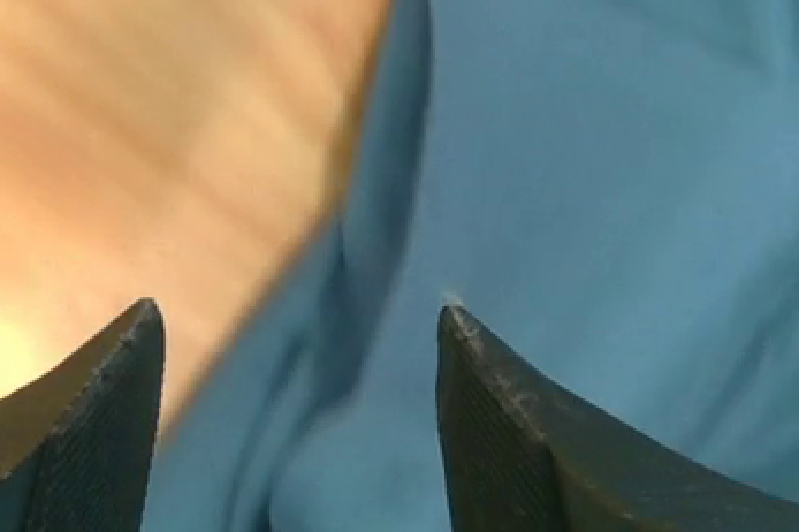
> What depth would a depth sensor at the camera report for the grey cloth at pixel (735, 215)?
A. 45.2 centimeters B. 28.2 centimeters
B.
> What direction, left or right, puts the gripper in line with the grey cloth?
A. left B. right
B.
